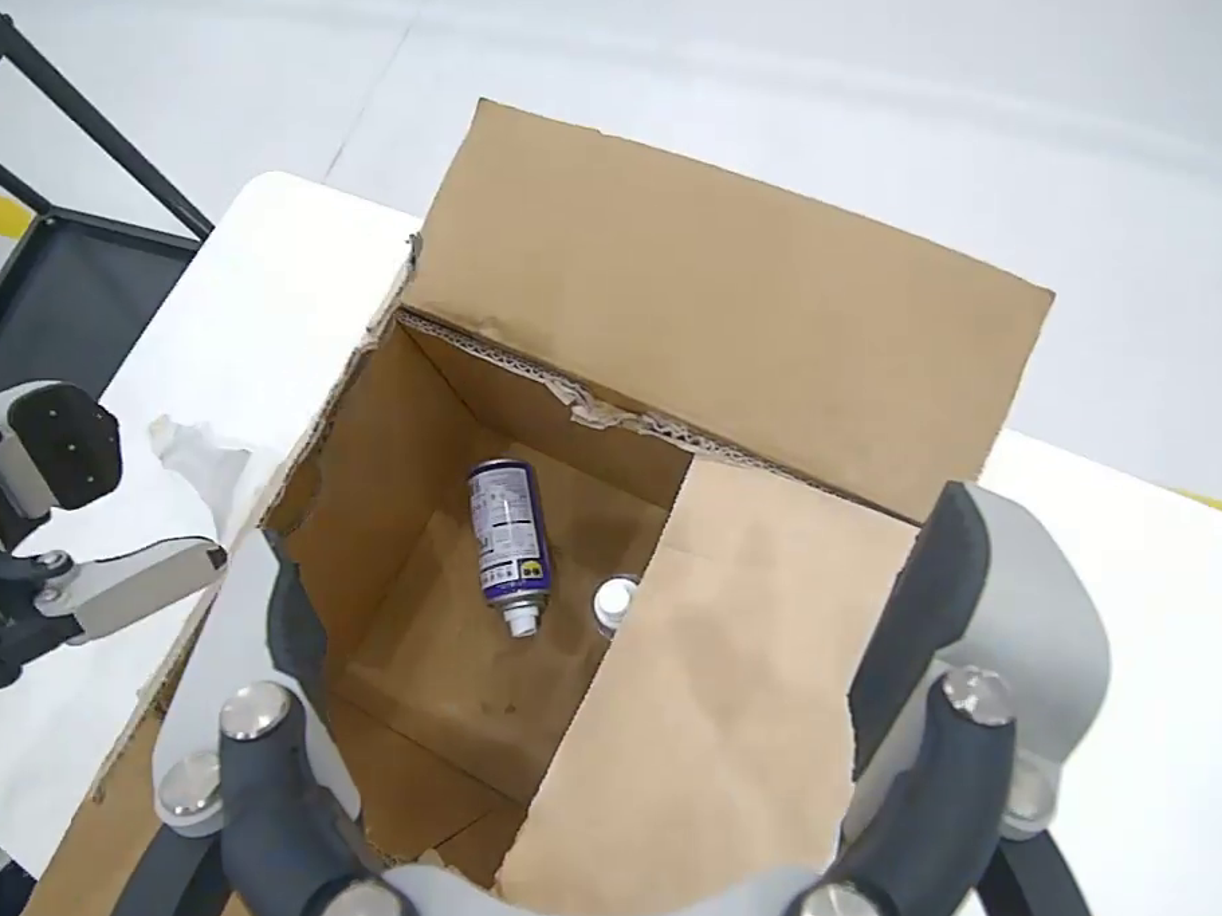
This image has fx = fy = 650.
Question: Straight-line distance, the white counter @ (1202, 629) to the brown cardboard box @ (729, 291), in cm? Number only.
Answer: 38.6

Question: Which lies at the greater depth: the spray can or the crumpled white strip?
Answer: crumpled white strip

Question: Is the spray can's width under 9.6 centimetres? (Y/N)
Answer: Y.

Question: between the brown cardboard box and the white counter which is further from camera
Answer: white counter

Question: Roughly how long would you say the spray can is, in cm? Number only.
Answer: 12.1

